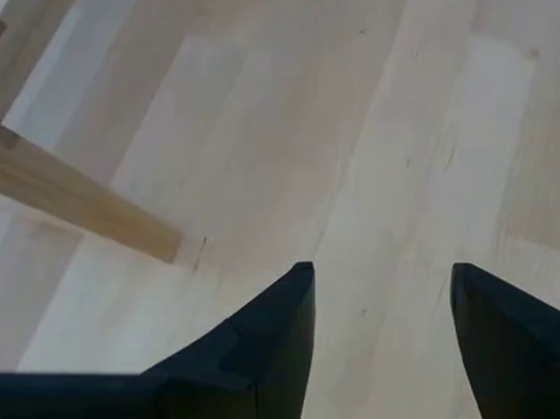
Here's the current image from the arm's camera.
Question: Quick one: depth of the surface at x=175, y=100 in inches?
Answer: Estimated at 12.6 in.

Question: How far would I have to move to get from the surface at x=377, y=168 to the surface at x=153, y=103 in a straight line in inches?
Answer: Roughly 6.1 in.

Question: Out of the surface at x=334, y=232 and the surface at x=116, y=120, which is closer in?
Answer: The surface at x=334, y=232 is the nearer one.

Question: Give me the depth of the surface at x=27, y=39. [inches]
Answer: It's about 5.6 in away.

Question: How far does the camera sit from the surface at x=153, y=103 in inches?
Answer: Around 12.6 in.

